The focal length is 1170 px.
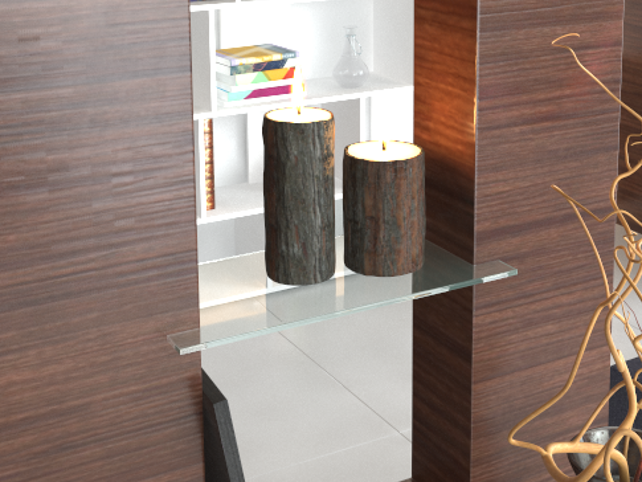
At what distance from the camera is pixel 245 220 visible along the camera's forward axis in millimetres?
4268

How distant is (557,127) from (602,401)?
0.26 m

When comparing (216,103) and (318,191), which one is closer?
(318,191)

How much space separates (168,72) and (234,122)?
3357mm

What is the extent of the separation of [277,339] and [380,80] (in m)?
1.03

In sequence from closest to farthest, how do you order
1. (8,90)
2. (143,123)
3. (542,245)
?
(8,90), (143,123), (542,245)

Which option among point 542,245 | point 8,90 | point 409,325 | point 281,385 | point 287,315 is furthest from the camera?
point 409,325

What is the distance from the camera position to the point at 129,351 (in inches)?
38.3

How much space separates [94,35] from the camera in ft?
2.88

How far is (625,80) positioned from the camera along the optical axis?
15.6 feet

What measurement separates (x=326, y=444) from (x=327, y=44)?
1.62 m

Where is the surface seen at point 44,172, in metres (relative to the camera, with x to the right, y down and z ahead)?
(-0.21, -0.05, 0.89)

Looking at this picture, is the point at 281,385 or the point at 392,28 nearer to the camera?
the point at 281,385

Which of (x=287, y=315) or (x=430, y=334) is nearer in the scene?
(x=287, y=315)

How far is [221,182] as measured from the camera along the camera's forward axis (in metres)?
4.30

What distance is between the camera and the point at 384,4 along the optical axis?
4288mm

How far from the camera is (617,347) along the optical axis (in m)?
3.87

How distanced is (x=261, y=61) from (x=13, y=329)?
10.1 ft

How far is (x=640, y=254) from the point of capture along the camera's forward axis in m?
0.83

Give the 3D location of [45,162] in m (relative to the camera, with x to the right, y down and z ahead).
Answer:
(-0.21, -0.06, 0.89)

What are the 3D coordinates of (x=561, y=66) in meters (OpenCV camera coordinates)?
(0.23, -0.16, 1.10)

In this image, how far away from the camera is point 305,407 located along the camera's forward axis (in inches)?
140

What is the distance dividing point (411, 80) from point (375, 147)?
318 cm
